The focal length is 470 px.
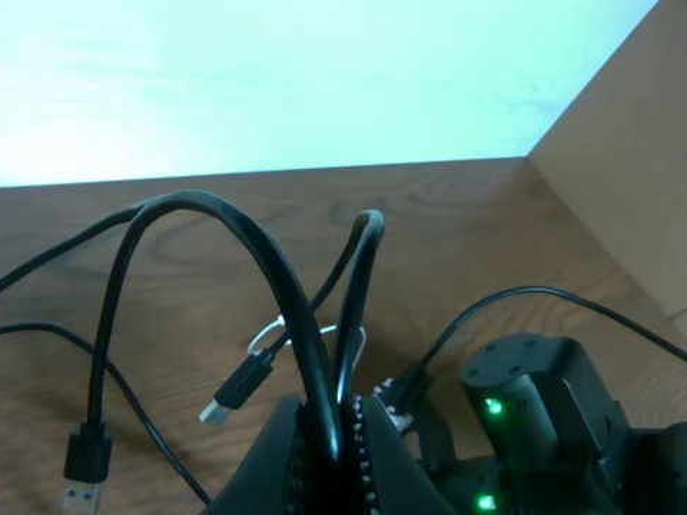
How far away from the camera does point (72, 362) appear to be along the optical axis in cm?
38.2

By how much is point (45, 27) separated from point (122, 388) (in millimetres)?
298

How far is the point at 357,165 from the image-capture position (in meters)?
0.72

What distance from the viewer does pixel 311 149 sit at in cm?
63.6

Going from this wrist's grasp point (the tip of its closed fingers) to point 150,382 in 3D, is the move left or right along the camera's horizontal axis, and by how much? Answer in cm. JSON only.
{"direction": "left", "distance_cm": 16.4}

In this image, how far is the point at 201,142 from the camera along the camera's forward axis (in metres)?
0.53

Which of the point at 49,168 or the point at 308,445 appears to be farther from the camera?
the point at 49,168

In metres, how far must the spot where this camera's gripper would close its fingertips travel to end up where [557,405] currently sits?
0.19

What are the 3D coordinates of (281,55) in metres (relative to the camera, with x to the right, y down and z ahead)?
(-0.066, -0.214, 0.490)

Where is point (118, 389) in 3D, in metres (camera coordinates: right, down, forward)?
(-0.190, 0.111, 0.384)

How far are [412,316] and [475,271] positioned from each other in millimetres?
163

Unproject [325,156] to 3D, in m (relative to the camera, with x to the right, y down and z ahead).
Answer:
(-0.026, -0.144, 0.666)

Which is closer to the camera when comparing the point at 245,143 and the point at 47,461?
the point at 47,461

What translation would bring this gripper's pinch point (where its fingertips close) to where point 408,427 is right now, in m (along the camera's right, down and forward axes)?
(0.051, 0.092, 0.250)

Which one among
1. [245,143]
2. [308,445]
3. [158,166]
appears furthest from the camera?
[245,143]

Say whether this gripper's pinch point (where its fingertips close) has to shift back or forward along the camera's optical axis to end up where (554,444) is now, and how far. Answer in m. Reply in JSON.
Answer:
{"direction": "forward", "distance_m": 0.153}

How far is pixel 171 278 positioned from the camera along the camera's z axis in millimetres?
469

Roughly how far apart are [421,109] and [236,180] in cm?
29.2

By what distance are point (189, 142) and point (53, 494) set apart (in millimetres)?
363

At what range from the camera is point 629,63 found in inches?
31.75

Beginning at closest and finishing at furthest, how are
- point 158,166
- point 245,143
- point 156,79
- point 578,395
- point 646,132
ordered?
point 578,395 < point 156,79 < point 158,166 < point 245,143 < point 646,132

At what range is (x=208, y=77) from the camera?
1.539 feet

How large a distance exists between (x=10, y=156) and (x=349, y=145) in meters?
0.41

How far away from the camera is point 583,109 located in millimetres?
880

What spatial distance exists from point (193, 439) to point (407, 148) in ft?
1.77

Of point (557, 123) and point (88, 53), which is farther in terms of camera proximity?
point (557, 123)

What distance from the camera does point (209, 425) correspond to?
0.40 metres
